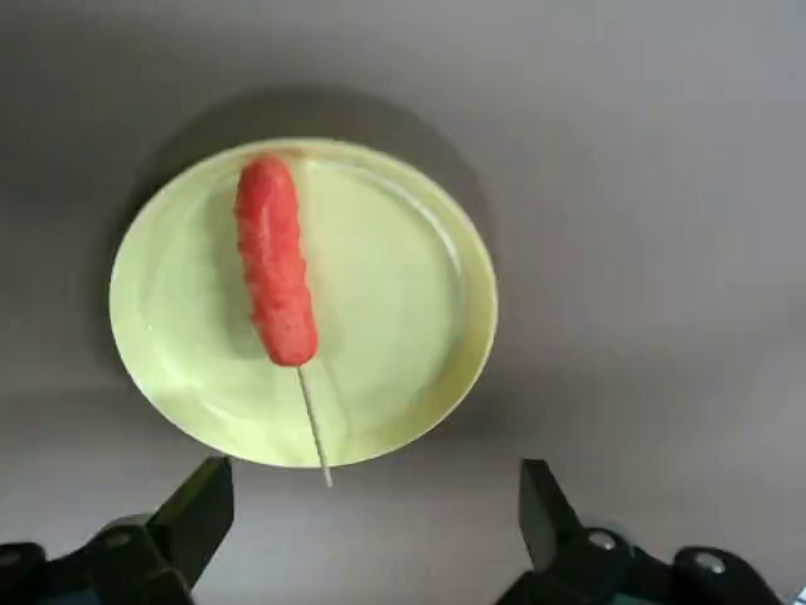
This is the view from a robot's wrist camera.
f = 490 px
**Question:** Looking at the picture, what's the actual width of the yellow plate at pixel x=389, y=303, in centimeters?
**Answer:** 18.7 centimeters or so.

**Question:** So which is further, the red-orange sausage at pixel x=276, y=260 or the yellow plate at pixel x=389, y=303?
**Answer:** I'd go with the yellow plate.

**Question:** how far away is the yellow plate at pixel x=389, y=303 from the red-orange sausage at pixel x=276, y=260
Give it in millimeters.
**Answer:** Roughly 70 millimeters.

